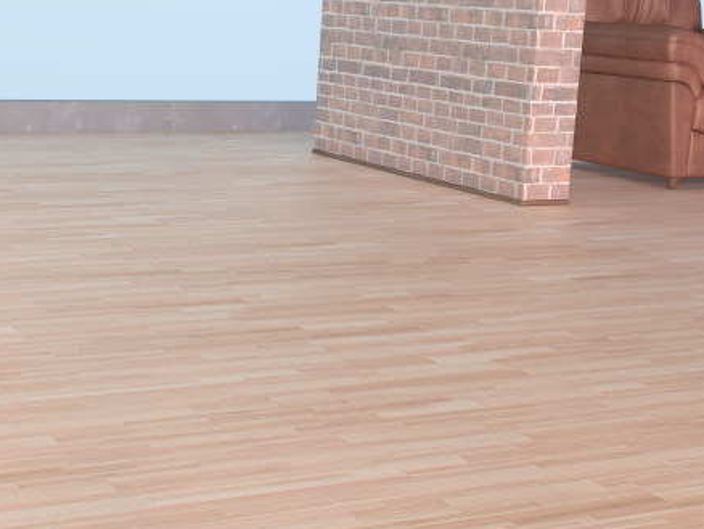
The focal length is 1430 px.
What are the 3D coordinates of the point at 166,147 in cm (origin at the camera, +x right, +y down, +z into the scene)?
(-80, -50, 607)

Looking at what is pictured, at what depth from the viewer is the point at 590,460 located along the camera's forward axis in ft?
7.67

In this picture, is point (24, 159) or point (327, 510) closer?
point (327, 510)

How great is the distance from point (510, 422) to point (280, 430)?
1.36ft

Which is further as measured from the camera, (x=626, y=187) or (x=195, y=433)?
(x=626, y=187)

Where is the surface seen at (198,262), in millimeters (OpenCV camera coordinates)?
(-396, -4, 3665)

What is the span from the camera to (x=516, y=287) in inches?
144

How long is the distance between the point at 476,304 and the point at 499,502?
4.34 feet

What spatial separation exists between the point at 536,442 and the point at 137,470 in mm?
683

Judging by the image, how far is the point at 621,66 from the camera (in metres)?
5.75

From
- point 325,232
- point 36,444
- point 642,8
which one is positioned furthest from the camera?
point 642,8

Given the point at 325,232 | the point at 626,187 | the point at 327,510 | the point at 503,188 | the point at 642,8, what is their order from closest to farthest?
the point at 327,510, the point at 325,232, the point at 503,188, the point at 626,187, the point at 642,8

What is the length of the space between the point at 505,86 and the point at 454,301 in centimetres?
180

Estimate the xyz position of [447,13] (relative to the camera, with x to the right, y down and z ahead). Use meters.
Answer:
(0.35, -0.93, 5.32)

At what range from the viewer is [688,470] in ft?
7.65

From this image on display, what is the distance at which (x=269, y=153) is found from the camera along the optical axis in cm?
606

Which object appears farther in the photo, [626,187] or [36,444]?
[626,187]

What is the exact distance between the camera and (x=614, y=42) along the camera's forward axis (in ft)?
18.8

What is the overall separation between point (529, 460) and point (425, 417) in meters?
0.24

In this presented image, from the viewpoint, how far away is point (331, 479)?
2.14m

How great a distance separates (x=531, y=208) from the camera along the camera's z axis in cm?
498

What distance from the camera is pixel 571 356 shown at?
2993mm

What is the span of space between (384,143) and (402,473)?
3.60m
